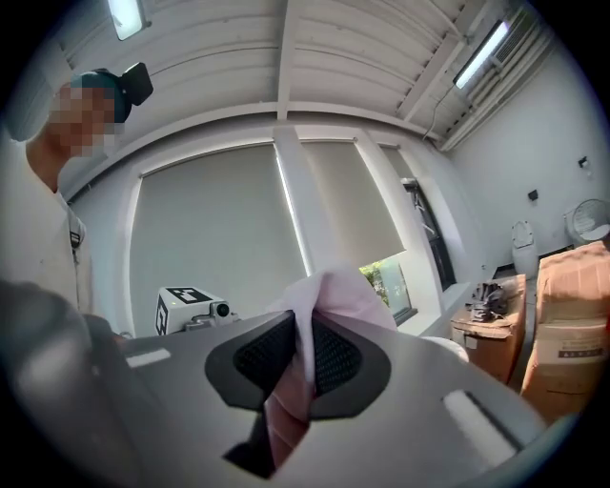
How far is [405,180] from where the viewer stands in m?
1.62

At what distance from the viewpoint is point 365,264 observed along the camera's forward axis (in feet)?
3.75

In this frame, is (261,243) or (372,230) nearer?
(261,243)

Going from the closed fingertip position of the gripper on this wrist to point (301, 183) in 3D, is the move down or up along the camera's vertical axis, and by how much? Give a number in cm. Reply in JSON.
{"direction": "up", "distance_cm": 50.4}

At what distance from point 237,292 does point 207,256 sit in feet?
1.14

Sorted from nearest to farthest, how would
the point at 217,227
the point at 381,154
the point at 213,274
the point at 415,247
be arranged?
the point at 213,274 → the point at 217,227 → the point at 415,247 → the point at 381,154

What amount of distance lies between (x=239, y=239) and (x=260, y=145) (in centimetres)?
103.9

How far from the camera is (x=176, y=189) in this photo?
103.7cm

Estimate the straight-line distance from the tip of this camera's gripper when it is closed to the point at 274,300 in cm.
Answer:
93.5

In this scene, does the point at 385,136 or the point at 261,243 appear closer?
the point at 261,243

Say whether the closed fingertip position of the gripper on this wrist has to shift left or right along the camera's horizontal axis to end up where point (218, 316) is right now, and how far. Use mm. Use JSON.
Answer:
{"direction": "left", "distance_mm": 102}

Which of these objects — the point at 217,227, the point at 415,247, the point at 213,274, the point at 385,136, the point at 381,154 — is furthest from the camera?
the point at 385,136

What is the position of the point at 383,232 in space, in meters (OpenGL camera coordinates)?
(0.767, 0.094, -1.271)

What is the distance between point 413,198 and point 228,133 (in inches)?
95.93

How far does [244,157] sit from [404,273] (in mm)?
2029

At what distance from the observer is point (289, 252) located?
1073 millimetres

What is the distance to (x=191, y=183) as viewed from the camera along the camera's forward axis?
1.08m

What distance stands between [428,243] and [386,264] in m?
0.48

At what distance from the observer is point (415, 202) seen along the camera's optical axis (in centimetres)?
173.7

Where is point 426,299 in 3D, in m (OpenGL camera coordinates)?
(1.196, -0.563, -1.090)

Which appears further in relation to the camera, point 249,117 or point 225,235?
point 249,117

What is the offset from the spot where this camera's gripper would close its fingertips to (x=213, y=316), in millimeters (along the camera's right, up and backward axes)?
(-108, -42, -46)

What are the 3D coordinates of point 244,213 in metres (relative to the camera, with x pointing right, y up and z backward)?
(-0.469, 0.223, -1.090)

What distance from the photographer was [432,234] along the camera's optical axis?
1.59 m

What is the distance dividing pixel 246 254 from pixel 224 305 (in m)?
0.89

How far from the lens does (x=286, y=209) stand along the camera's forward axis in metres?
1.17

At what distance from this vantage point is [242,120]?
3.799ft
